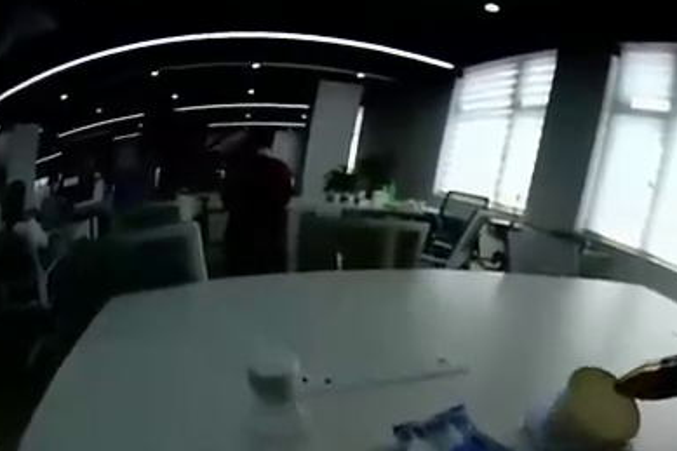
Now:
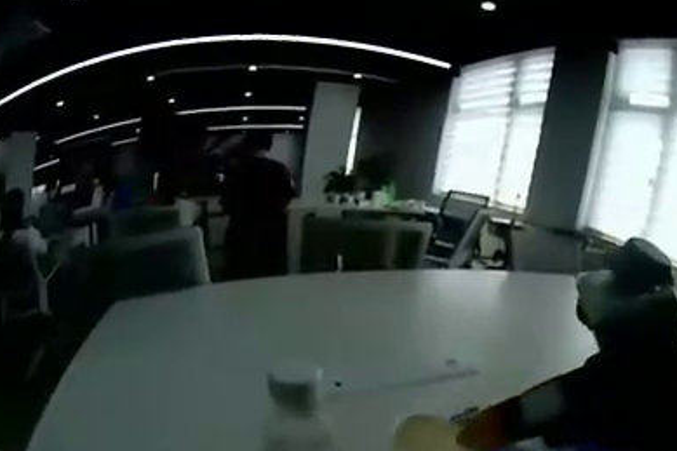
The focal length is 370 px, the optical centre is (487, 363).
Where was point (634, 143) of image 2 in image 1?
[634, 146]
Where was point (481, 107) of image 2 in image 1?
[482, 108]
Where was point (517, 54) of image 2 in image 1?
[520, 56]
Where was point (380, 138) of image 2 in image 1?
[381, 138]
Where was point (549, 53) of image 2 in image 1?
[551, 55]
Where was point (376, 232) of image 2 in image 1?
[375, 231]
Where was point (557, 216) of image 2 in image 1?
[557, 218]
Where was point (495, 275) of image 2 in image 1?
[491, 276]
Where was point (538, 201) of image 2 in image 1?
[538, 202]
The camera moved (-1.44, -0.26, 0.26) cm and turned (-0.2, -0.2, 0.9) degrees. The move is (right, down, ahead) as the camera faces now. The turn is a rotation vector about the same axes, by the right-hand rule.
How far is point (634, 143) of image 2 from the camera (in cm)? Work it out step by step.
In image 1: (634, 146)
Lens distortion: too large to triangulate
Estimated depth ~ 241.7 cm
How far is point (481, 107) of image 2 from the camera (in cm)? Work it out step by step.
In image 1: (482, 108)
Lens distortion: too large to triangulate
Estimated depth ~ 374.3 cm
